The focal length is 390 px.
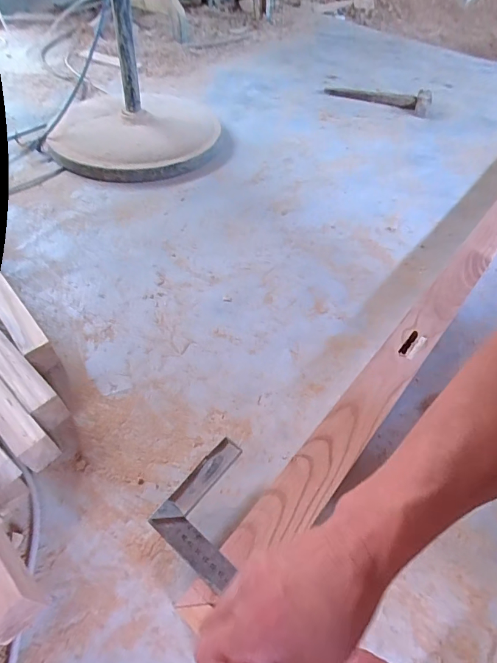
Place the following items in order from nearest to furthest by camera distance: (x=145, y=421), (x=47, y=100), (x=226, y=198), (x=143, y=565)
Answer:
1. (x=143, y=565)
2. (x=145, y=421)
3. (x=226, y=198)
4. (x=47, y=100)

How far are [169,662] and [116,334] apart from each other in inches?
16.54

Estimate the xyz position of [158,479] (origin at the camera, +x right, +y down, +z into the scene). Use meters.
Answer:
(-0.110, 0.181, 0.481)

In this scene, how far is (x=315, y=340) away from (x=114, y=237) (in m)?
0.447

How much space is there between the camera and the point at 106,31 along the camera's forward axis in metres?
1.471

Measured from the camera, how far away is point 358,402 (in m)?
0.518

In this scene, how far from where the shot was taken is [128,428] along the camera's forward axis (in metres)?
0.523

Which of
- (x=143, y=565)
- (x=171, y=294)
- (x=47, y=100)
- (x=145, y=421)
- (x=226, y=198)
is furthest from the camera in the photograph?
(x=47, y=100)

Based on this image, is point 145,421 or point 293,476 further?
point 145,421

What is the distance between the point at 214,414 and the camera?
1.780 feet

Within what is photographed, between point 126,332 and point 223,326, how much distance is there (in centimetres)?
15.4

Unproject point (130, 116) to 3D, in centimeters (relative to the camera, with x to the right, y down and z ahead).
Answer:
(-28.9, -52.9, 97.0)

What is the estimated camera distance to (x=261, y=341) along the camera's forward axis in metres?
0.631

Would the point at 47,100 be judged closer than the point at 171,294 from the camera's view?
No

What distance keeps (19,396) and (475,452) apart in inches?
19.13

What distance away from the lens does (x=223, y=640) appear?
243mm

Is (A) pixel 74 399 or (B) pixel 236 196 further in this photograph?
(B) pixel 236 196

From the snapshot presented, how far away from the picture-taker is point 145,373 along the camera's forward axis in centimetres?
57.9

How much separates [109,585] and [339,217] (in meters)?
0.758

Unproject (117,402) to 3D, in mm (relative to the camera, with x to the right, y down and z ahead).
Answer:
(-182, 98, 547)

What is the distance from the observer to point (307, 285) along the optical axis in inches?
28.04

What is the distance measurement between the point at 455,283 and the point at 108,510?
0.630 m

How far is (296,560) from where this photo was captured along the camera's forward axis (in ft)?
0.884
